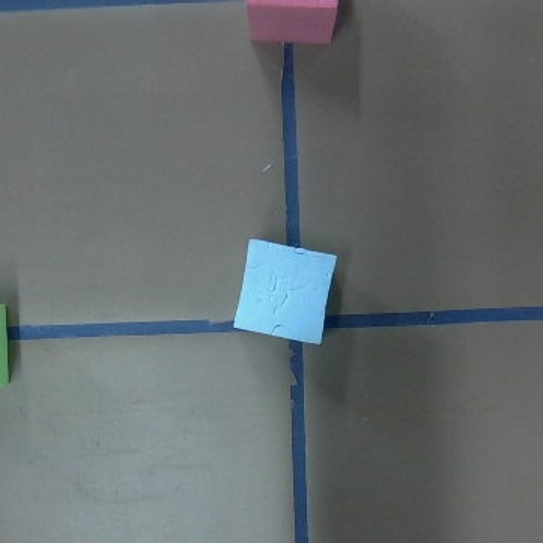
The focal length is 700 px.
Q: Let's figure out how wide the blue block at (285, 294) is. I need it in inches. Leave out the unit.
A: 2.2
